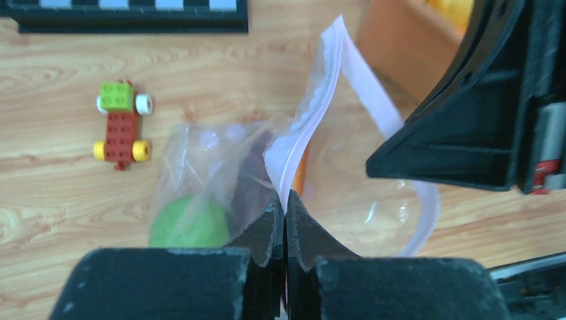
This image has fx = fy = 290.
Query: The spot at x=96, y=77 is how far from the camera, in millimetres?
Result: Approximately 398 mm.
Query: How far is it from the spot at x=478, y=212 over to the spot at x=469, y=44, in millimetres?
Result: Approximately 366 mm.
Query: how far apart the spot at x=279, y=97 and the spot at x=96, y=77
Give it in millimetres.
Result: Approximately 257 mm.
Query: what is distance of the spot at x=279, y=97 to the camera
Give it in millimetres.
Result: Approximately 423 mm.
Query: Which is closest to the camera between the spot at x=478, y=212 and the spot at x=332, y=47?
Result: The spot at x=332, y=47.
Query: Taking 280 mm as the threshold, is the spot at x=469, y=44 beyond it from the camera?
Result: No.
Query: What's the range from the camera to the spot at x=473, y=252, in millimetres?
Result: Approximately 422 mm.
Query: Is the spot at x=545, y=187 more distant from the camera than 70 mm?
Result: Yes.
